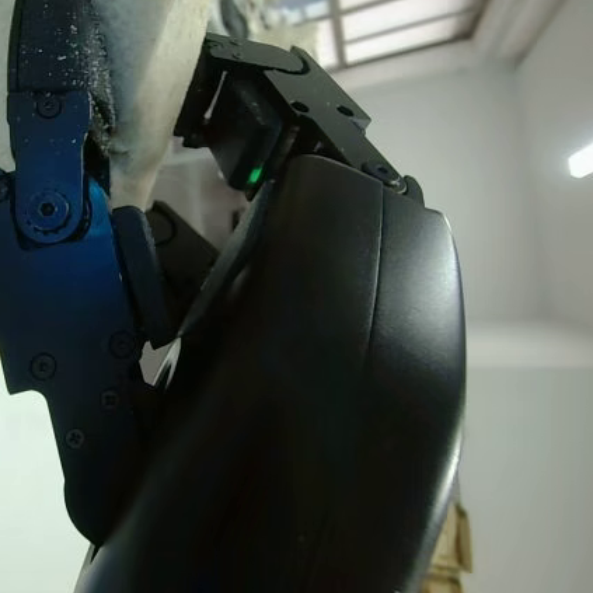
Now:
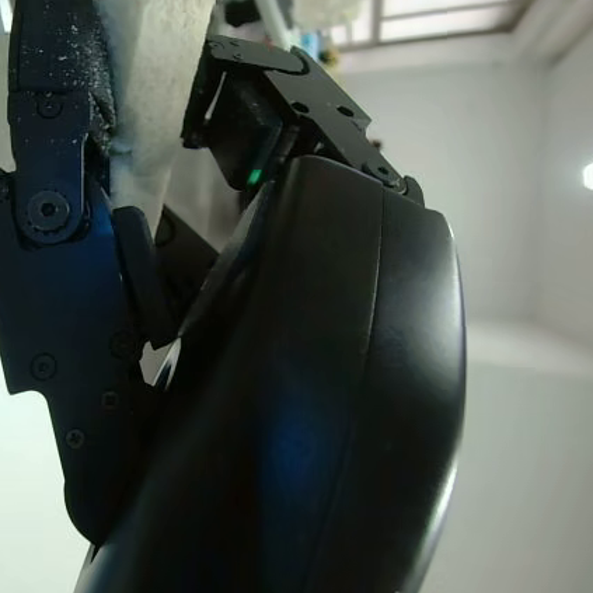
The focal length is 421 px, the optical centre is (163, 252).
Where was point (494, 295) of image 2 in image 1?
[500, 292]
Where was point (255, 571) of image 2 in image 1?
on the gripper
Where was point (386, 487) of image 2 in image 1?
on the gripper
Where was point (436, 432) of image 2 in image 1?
on the gripper
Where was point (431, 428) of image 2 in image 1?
on the gripper
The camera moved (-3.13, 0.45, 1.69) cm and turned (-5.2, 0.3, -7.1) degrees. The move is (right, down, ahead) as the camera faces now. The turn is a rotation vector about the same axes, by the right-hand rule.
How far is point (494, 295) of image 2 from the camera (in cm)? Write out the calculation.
Match in image 1: (500, 292)
Lens distortion: small
Without the rotation = (500, 292) rotated by (5.2, -0.3, 7.1) degrees = (488, 294)
Shift in x = 488 − 494 = -6 px, too small to triangulate
Depth by eye ≈ 328.6 cm
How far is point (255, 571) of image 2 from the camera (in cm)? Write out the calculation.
Match in image 1: it moves with the camera, so can't triangulate
Depth by eye ≈ 5.2 cm
